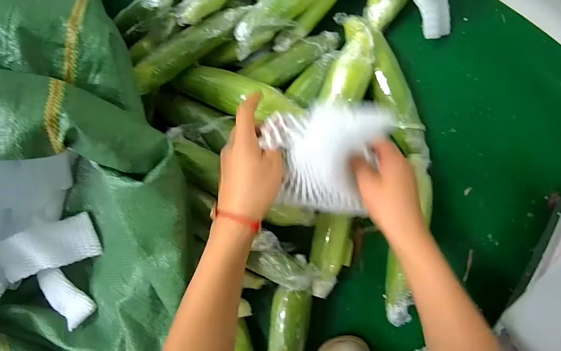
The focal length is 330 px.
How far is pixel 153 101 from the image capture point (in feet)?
1.749

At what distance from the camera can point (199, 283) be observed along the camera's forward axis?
300 mm

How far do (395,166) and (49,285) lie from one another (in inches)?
21.75

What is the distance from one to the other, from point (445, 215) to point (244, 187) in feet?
1.071

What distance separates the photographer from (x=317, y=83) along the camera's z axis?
17.84 inches

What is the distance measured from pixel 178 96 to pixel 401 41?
0.366m

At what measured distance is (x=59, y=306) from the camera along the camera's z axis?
1.403ft

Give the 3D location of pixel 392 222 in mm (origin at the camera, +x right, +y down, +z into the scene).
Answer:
(111, 46, 311)

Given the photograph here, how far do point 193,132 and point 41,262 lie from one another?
1.081ft

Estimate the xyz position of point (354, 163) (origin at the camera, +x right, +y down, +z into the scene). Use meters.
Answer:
(0.078, -0.013, 0.341)

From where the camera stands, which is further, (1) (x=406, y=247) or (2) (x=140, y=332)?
(2) (x=140, y=332)

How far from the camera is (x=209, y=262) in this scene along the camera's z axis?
0.305 meters

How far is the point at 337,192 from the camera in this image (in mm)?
343

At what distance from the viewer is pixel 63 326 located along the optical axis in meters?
0.413

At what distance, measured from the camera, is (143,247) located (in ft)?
1.063

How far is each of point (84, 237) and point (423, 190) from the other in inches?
20.22

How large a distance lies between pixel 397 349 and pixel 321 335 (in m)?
0.134

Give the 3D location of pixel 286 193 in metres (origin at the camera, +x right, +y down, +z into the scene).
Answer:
(0.007, 0.020, 0.356)

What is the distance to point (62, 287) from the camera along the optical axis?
0.427 meters
